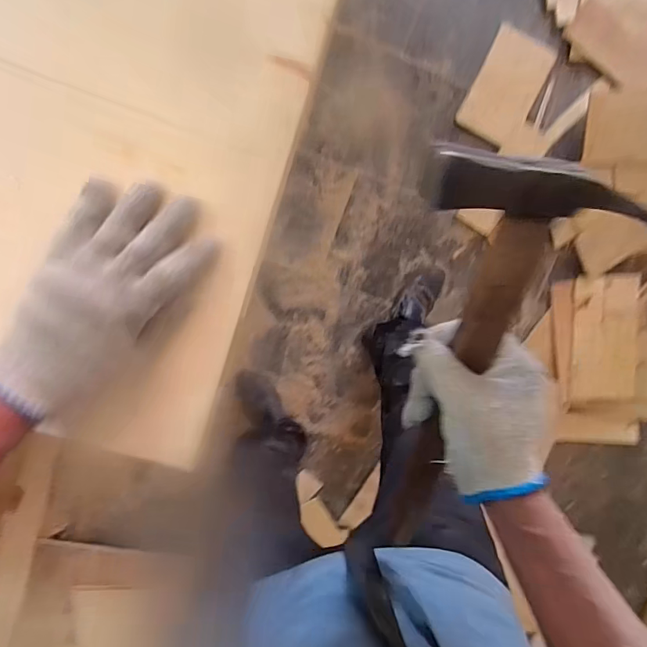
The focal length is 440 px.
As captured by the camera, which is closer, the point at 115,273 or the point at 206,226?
the point at 115,273

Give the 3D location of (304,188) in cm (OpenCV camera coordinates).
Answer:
(-5.0, -35.9, 118.1)

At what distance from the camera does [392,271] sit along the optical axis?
1.229 m

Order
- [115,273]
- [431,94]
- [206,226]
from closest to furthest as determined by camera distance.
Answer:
[115,273] < [206,226] < [431,94]

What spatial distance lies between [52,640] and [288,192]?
5.005 ft

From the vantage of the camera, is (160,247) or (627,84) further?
(627,84)

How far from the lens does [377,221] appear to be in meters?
1.211

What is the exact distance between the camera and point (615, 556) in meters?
1.280

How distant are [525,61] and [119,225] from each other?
123.4 cm

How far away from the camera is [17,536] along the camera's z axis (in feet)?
4.145

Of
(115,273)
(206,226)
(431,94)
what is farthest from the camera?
(431,94)

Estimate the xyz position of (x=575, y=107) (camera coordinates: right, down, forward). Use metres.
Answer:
(0.656, -0.562, 1.156)

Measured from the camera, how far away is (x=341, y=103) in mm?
1151

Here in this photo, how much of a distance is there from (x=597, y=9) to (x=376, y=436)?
1.250 meters

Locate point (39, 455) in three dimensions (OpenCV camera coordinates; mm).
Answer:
(-791, 367, 1238)

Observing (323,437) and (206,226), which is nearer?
(206,226)

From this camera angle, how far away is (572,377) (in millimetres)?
1254

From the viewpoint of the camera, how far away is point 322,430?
1302mm

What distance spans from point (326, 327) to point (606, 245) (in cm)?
80.0

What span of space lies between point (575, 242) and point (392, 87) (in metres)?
0.646

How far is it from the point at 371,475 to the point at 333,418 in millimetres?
195

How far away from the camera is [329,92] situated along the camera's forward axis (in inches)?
45.36

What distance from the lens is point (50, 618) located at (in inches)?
52.91
